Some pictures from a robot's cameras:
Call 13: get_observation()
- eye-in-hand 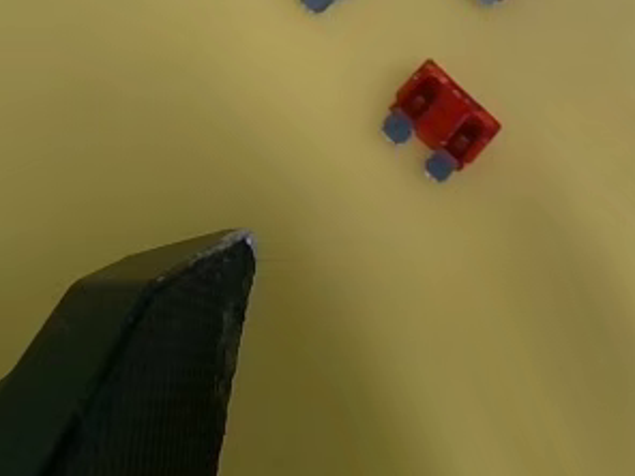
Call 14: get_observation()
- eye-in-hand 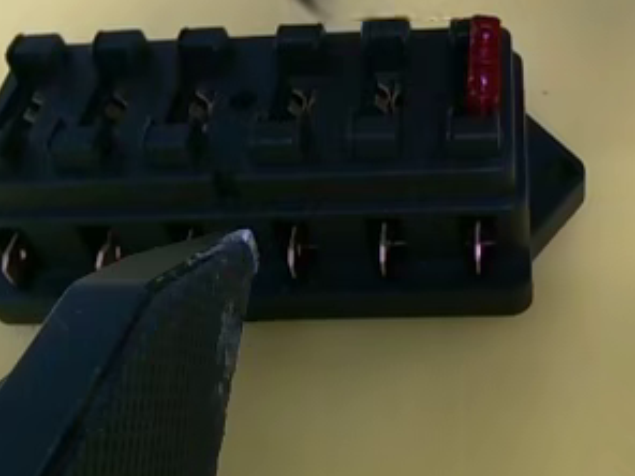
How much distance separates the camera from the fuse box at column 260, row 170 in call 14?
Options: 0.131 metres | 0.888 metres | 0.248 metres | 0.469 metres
0.131 metres
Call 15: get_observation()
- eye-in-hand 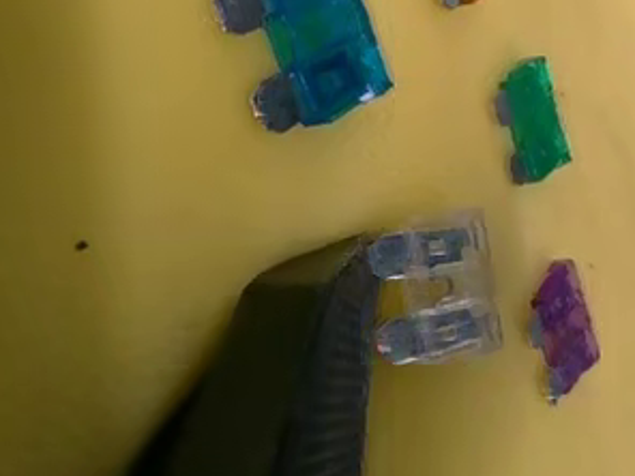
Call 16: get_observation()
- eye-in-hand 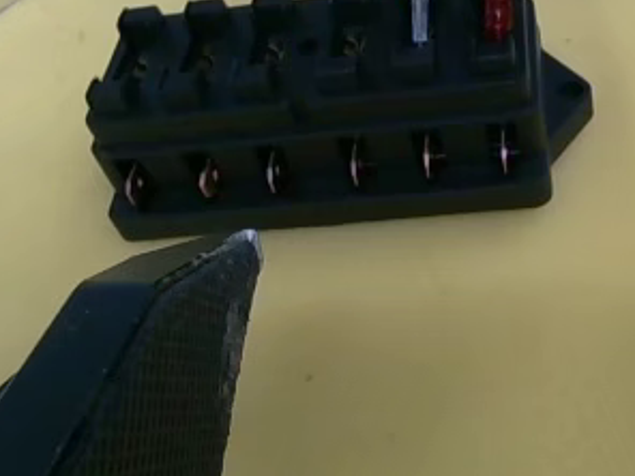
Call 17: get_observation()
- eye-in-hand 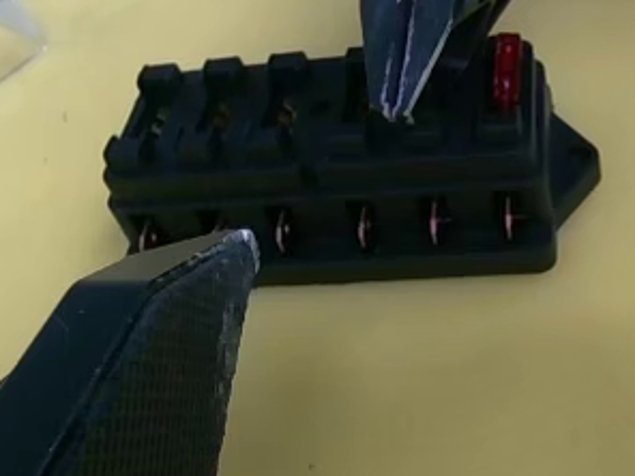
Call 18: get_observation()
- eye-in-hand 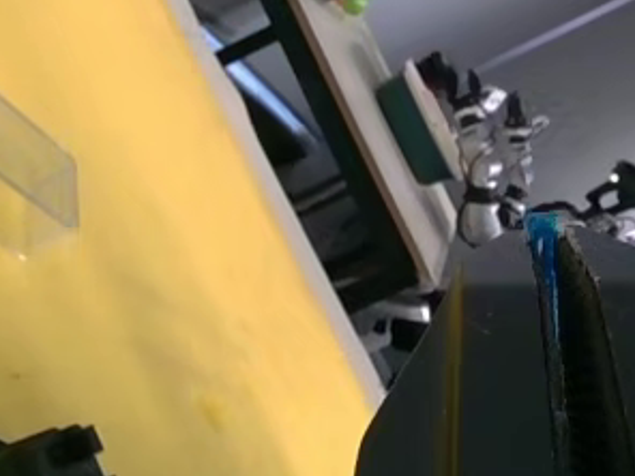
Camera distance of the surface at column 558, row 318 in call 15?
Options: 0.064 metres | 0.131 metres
0.131 metres
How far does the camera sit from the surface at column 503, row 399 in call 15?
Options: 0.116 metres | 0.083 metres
0.116 metres
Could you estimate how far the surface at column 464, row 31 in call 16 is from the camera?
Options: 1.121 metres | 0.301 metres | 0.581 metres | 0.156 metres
0.156 metres
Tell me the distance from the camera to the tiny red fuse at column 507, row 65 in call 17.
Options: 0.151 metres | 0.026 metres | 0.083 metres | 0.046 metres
0.151 metres
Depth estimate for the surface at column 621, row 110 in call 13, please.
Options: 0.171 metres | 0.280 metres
0.171 metres
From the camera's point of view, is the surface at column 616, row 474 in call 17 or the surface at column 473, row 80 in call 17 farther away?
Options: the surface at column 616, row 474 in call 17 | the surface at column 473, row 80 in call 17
the surface at column 473, row 80 in call 17
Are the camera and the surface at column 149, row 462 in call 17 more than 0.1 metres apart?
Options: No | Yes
No
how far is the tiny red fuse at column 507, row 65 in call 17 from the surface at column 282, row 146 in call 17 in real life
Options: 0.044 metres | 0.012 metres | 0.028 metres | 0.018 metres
0.044 metres
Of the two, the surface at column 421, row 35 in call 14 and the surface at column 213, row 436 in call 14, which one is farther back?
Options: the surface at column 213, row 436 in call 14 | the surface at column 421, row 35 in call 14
the surface at column 421, row 35 in call 14
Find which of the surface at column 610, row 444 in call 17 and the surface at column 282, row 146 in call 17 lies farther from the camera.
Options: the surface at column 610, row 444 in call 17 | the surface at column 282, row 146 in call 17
the surface at column 282, row 146 in call 17
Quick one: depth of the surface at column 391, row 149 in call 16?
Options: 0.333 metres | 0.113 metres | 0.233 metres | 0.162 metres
0.162 metres
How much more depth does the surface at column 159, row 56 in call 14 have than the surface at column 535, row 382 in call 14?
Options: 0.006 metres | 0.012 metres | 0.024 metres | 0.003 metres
0.024 metres
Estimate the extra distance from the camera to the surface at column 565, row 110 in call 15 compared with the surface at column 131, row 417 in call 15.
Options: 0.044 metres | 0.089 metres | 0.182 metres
0.089 metres
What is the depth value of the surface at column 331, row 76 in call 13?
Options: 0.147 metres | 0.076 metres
0.147 metres
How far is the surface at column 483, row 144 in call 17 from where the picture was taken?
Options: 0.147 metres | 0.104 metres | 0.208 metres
0.147 metres
